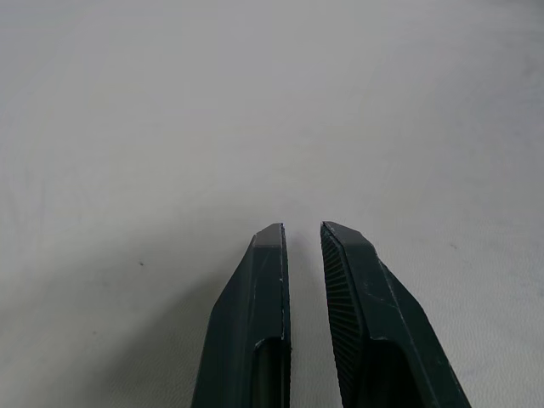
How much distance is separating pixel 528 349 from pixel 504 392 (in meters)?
0.02

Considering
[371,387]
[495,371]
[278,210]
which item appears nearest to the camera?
[371,387]

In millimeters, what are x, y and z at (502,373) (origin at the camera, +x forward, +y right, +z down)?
(99, 69, 51)

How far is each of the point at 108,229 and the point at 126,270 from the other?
0.96 inches

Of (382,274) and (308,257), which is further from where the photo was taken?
(308,257)

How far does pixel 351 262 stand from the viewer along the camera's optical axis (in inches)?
2.82

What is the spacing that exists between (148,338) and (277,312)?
0.195ft

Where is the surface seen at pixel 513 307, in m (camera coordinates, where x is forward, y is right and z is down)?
(0.114, 0.083, 0.035)

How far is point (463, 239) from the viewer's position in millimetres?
132

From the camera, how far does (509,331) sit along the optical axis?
108 mm

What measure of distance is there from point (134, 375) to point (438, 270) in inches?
4.19

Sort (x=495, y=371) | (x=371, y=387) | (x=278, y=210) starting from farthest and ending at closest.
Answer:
(x=278, y=210) → (x=495, y=371) → (x=371, y=387)

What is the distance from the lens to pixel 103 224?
0.447 ft

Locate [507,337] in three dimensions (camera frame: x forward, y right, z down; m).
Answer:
(0.107, 0.076, 0.043)

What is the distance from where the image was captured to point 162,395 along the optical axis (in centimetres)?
9.1

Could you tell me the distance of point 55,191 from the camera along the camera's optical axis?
15.1cm

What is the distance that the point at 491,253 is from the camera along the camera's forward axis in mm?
128

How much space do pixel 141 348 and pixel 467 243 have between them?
0.12 meters

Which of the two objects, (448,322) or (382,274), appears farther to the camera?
(448,322)

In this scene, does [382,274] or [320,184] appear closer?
[382,274]

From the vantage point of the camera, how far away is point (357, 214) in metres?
0.14

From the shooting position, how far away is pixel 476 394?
95mm
